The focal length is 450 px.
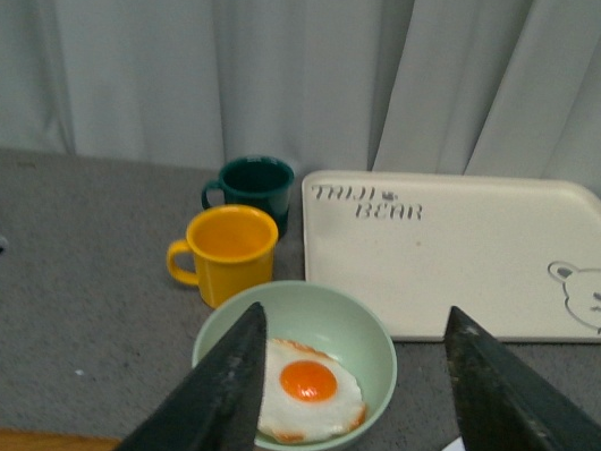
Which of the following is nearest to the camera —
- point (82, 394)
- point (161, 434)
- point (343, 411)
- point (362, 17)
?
point (161, 434)

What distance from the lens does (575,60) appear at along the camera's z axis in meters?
0.49

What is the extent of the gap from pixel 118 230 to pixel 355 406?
0.31m

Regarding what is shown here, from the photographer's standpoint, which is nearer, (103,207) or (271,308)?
(271,308)

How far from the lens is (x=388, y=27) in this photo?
493 millimetres

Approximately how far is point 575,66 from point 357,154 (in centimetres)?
26.3

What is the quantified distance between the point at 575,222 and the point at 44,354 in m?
0.56

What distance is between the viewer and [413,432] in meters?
0.31

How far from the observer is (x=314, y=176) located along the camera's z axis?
22.55 inches

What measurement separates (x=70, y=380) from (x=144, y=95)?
1.166ft

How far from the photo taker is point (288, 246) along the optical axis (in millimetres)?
472

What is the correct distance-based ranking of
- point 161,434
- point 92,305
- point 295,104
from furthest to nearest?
point 295,104 → point 92,305 → point 161,434

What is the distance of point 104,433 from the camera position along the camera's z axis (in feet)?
0.96

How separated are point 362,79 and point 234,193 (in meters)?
0.21

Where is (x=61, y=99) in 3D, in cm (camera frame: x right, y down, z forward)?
(-29.9, -15.8, 57.3)

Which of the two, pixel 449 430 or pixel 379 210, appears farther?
pixel 379 210

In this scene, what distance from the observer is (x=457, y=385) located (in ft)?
0.29

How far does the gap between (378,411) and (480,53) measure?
41.9 centimetres

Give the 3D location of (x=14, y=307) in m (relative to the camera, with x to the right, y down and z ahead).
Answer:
(-0.241, 0.069, 0.381)

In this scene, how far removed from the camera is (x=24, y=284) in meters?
0.40

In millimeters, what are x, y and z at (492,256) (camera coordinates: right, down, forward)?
(202, 33, 469)

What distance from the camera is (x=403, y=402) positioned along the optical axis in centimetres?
32.8

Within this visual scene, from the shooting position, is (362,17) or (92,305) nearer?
(92,305)
